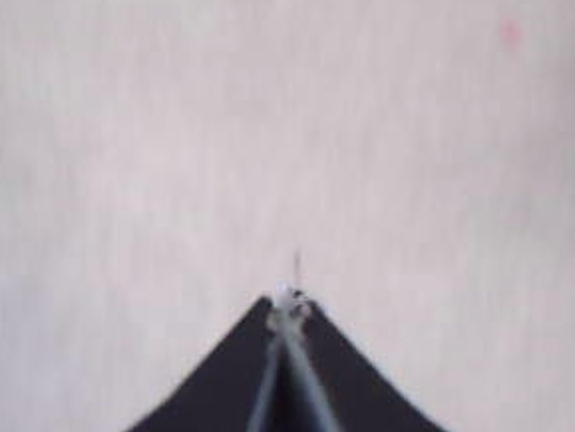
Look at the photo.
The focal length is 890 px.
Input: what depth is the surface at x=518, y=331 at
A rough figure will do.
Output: 38 cm
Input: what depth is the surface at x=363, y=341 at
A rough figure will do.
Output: 38 cm
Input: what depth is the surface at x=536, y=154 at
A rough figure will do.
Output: 38 cm
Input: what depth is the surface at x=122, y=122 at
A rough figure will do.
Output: 38 cm
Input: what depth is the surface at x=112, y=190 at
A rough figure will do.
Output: 38 cm
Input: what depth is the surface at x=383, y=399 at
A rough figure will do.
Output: 10 cm
